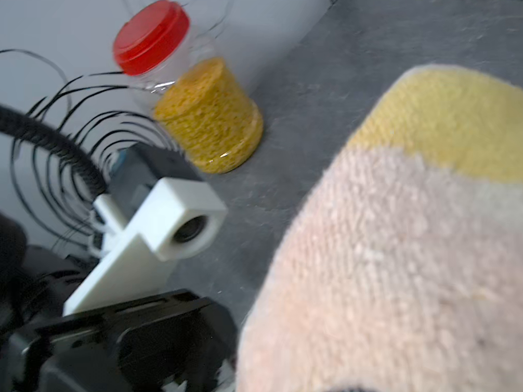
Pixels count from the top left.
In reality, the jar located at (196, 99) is 12.2 cm wide.
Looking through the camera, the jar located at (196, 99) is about 47.2 cm away.
